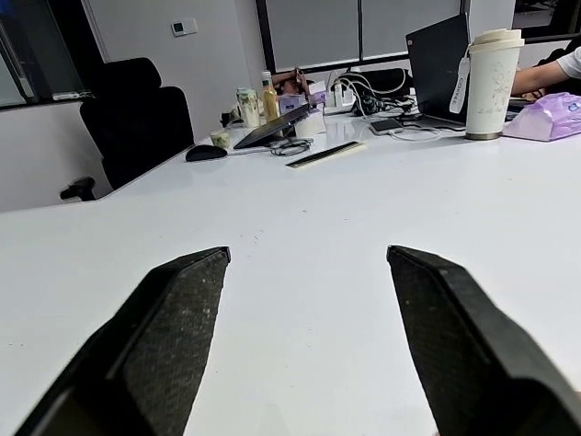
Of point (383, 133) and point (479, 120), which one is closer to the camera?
point (479, 120)

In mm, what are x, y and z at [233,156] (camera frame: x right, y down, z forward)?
(-165, -178, 835)

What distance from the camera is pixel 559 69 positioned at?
773 mm

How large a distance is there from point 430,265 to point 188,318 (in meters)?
0.06

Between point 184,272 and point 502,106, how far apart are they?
25.70 inches

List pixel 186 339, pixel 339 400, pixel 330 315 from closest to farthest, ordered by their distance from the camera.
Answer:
pixel 186 339 < pixel 339 400 < pixel 330 315

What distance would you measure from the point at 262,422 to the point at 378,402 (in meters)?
0.07

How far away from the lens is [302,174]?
58.1cm

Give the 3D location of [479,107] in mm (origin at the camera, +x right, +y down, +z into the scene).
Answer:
(357, -209, 530)

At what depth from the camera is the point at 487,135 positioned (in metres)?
0.56

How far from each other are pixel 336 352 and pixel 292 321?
4.4 cm

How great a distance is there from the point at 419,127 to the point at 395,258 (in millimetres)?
804

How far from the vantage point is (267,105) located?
1.08 metres

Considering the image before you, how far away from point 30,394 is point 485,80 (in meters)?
0.71

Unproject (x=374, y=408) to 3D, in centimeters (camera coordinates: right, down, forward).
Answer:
(4.6, 10.4, 14.5)

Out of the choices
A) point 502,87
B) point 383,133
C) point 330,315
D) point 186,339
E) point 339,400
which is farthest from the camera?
point 383,133

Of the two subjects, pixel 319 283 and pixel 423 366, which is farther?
pixel 319 283

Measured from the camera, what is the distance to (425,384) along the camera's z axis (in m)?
0.07

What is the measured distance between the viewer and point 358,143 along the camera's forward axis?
753 millimetres

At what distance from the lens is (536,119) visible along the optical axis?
0.51m

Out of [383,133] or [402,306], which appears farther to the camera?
[383,133]

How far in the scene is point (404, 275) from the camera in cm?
8.3

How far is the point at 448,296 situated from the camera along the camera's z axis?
6.0 cm
